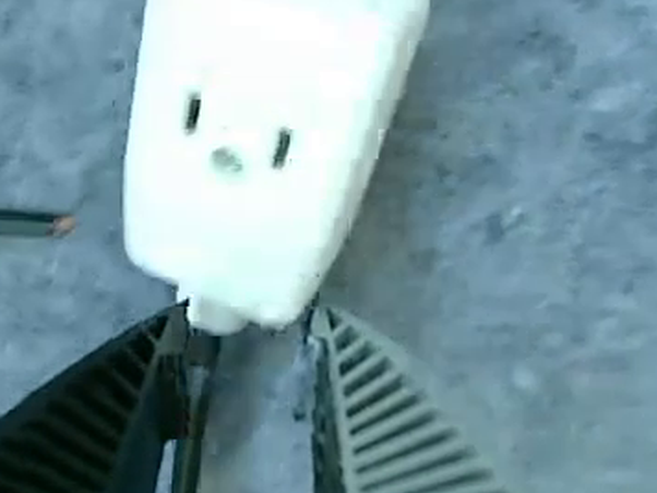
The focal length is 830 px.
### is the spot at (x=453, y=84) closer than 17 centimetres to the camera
yes

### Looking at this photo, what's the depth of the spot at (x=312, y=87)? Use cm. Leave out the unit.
9.8

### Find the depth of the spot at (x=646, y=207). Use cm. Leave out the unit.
12.7

